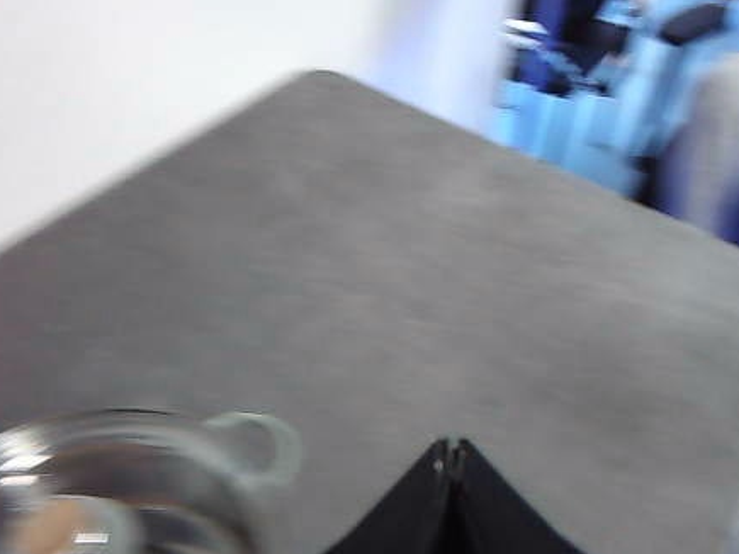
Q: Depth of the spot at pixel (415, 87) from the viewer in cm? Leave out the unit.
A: 135.7
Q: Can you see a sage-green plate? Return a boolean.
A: False
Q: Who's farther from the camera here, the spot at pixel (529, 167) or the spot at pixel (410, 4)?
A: spot at pixel (410, 4)
